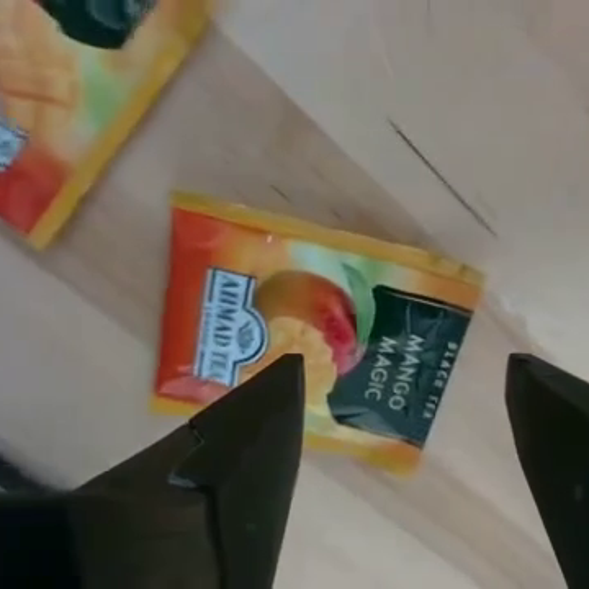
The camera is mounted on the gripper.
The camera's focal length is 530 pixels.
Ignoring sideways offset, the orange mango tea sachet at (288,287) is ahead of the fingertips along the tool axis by 1 in.
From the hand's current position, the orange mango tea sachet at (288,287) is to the left.
